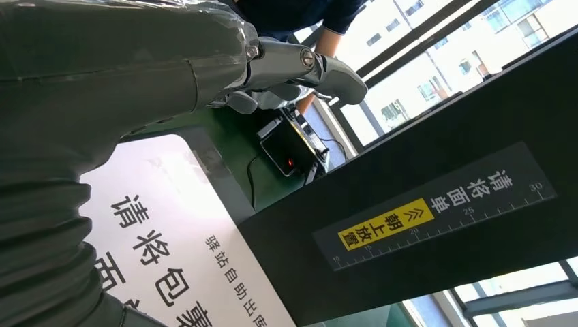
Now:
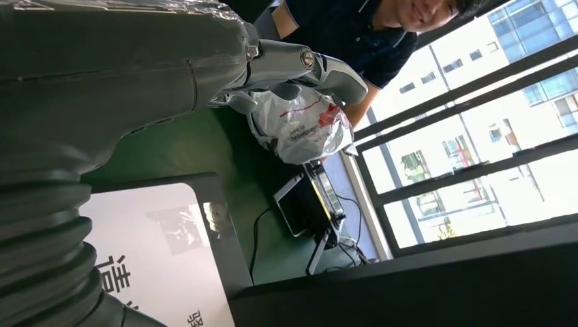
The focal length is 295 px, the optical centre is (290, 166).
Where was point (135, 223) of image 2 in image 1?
[140, 169]
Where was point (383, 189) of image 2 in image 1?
[367, 140]
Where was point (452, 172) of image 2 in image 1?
[428, 109]
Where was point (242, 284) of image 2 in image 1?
[247, 214]
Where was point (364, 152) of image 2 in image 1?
[342, 109]
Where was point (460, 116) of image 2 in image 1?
[428, 54]
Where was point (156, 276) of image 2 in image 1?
[170, 210]
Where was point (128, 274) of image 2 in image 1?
[145, 209]
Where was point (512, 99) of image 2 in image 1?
[476, 29]
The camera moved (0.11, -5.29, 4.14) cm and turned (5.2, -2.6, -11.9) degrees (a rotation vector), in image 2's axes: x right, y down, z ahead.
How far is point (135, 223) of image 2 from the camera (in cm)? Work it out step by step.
Match in image 1: (140, 169)
Lens distortion: small
With the camera's turn undone = (140, 169) rotated by (-5.2, 2.6, 11.9) degrees = (156, 166)
Disparity in y = 166 - 223 = -57 px
Pixels from centre = 166 - 166 = 0 px
Depth = (focal length * move down - pixels from centre * move ahead) / disparity = (295 * (-5.29) - 0 * 4.14) / (-57) = (-1560.55 - 0) / (-57) = -1560.55 / (-57) = 27.4 cm
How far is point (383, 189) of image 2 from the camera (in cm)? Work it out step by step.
Match in image 1: (367, 140)
Lens distortion: small
With the camera's turn undone = (367, 140) rotated by (-5.2, 2.6, 11.9) degrees = (382, 184)
Disparity in y = 184 - 189 = -5 px, too small to triangulate
Depth by eye: about 309.5 cm
